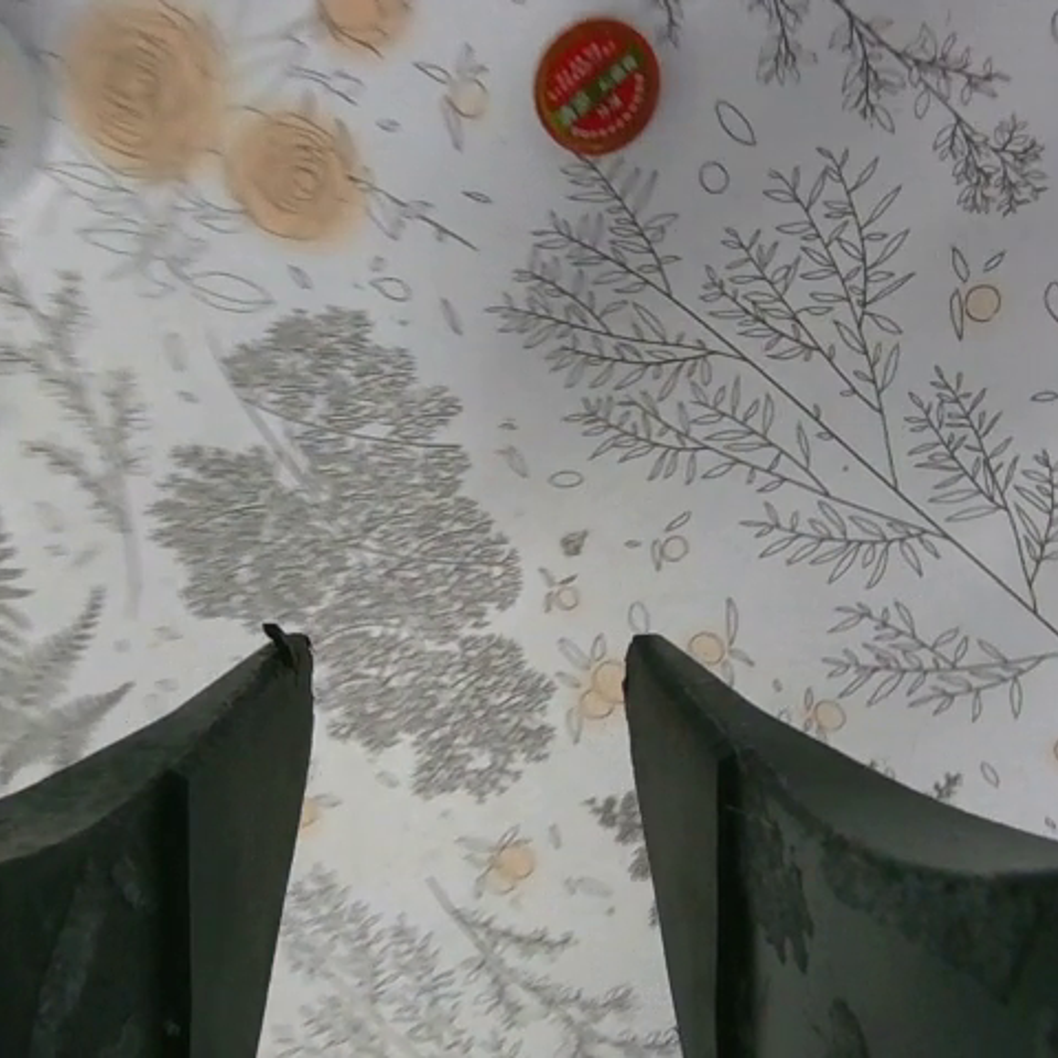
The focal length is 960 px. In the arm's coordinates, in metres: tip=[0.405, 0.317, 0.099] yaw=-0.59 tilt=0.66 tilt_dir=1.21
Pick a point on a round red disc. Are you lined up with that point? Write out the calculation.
Round red disc: at (596, 78)
Going straight down, the gripper lands at: (532, 533)
Offset right in the image ≈ 0.014 m
Offset up in the image ≈ 0.100 m
Image right, in the arm's axes = (cos(yaw), sin(yaw)) = (cos(-0.59), sin(-0.59)) = (0.831, -0.556)
Image up, in the arm's axes = (-sin(yaw), cos(yaw)) = (0.556, 0.831)
Move = offset right × image right + offset up × image up = 0.014 × (0.831, -0.556) + 0.100 × (0.556, 0.831) = (0.067, 0.075) m
Target = tip + move = (0.405, 0.317) + (0.067, 0.075) = (0.472, 0.392) m
Distance to move = √(0.067² + 0.075²) = 0.101 m
Lined up (within 0.02 m)? 0.101 ≥ 0.02, so no
